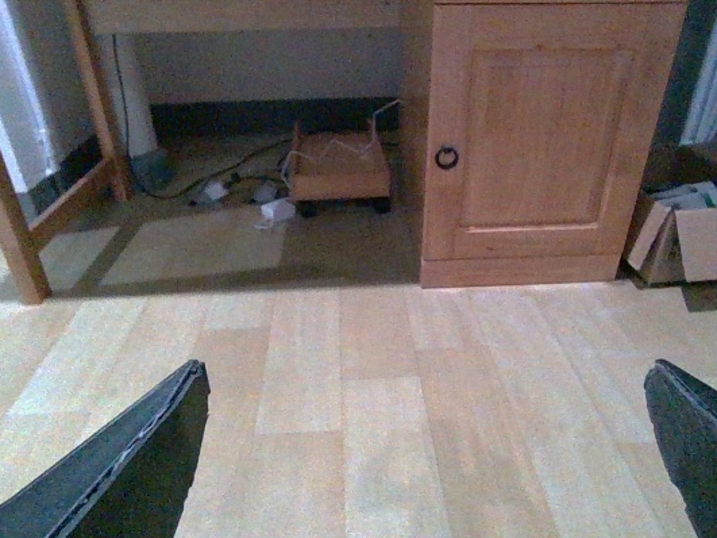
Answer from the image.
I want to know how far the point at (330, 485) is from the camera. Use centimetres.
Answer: 71.2 centimetres.
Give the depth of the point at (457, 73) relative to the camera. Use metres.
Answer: 0.890 metres.
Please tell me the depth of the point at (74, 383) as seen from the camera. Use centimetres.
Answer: 88.9 centimetres.
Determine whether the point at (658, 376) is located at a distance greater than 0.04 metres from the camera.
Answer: Yes.
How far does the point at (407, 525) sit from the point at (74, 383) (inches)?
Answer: 22.9 inches.
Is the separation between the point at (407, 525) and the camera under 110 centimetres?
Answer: Yes.
